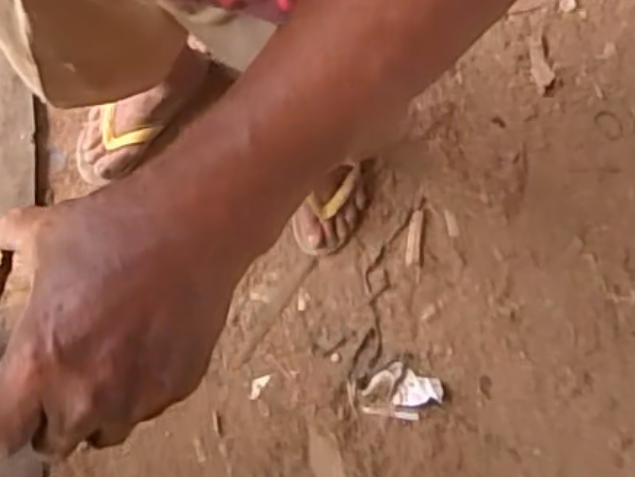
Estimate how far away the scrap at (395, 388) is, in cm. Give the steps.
Opposite edges: (359, 389), (444, 403)
Physical size: about 12.1 cm
Size in the image = sqrt((444 - 359)^2 + (403 - 389)^2) = 86 px
Focal length: about 810 px
Distance = focal length * physical size / size in the image = 810 * 12.1 / 86 = 114.0 cm
